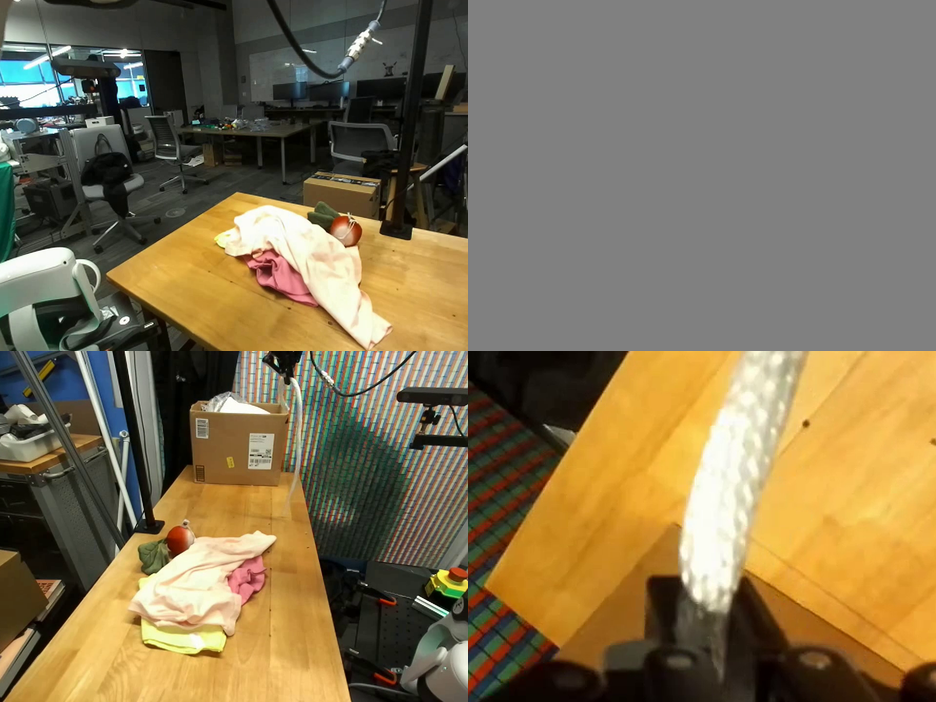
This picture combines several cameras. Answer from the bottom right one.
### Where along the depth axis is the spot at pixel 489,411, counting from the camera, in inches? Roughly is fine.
57

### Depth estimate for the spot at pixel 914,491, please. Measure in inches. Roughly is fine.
24

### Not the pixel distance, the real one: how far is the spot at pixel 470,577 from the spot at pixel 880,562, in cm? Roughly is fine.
68

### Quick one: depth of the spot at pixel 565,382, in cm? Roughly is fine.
153

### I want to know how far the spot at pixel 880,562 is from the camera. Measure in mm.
625

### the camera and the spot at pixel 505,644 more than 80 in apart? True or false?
false

